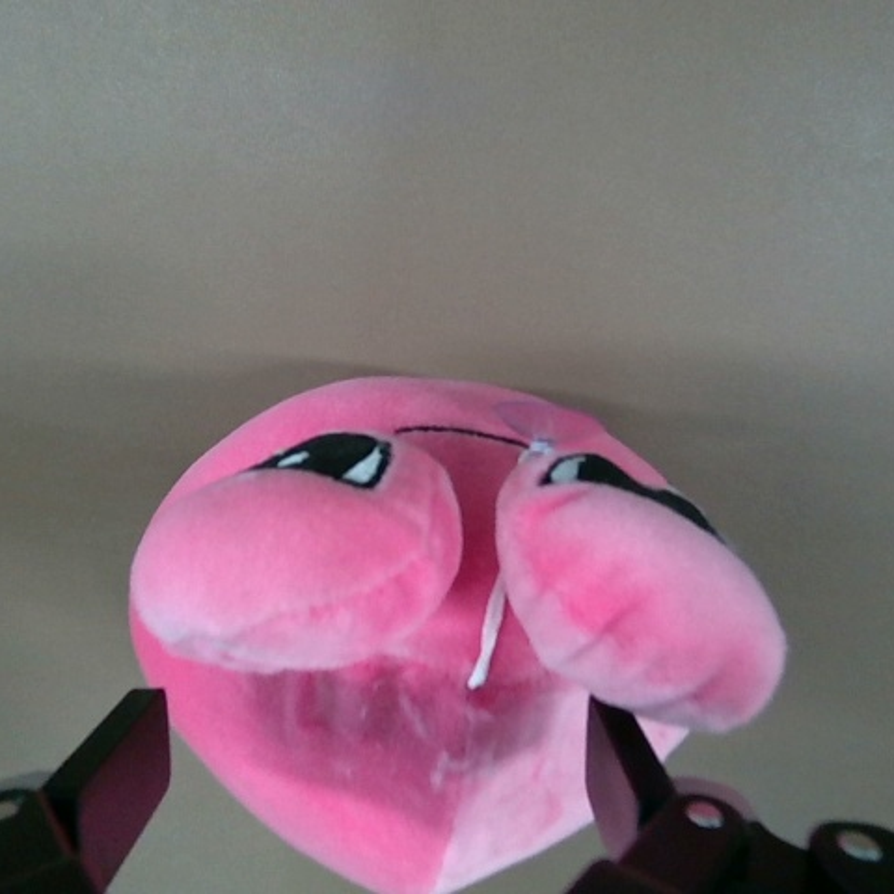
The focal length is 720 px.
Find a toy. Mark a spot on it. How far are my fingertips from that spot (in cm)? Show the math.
Where the fingertips would meet: pixel (385, 712), depth ≈ 16.4 cm
Toy: pixel (393, 585), depth ≈ 11.9 cm
Forward = object depth - fingertip depth = 11.9 - 16.4 = -4.5 cm
Right of the fingertips ≈ 0.4 cm
Down from the fingertips ≈ -3.7 cm
Straight-line distance = sqrt(forward^2 + right^2 + down^2) = sqrt((-4.5)^2 + 0.4^2 + (-3.7)^2) = 5.8 cm
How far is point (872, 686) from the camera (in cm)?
30.9
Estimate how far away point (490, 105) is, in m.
0.245
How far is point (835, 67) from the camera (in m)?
0.239
